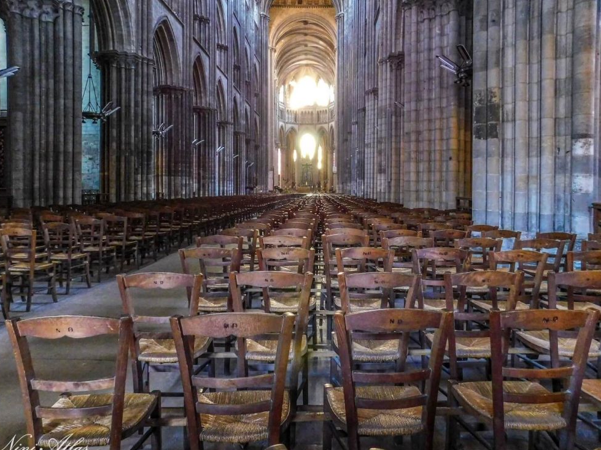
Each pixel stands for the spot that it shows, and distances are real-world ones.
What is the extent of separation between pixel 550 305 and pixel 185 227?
11.1 meters

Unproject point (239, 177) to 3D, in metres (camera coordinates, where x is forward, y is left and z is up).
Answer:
(44.01, 5.64, 4.42)

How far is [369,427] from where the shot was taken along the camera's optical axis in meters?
2.27

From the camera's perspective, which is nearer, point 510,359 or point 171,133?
point 510,359

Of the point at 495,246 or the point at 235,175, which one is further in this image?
the point at 235,175

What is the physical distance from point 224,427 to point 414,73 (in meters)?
17.6

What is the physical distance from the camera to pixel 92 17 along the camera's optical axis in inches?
933

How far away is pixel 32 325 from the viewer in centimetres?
206

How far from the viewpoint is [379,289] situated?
577 centimetres

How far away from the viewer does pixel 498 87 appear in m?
10.8

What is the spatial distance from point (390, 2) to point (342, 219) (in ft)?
63.9

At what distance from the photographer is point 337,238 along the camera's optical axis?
18.5 feet

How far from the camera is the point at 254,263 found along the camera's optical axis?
6.04m

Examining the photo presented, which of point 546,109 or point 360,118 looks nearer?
point 546,109

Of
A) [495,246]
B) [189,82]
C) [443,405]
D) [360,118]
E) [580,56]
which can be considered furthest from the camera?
[360,118]

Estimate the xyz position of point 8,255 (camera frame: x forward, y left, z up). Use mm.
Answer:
(5998, 3670, -383)

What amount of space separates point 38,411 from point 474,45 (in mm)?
12011

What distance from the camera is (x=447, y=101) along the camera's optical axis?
635 inches

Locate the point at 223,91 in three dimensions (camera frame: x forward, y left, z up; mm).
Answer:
(37146, 6054, 10505)

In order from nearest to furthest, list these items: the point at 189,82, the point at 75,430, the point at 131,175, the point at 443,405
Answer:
the point at 75,430
the point at 443,405
the point at 131,175
the point at 189,82

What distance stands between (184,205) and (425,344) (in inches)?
476

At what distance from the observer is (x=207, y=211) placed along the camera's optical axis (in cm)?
1526

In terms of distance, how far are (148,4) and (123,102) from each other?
459 centimetres
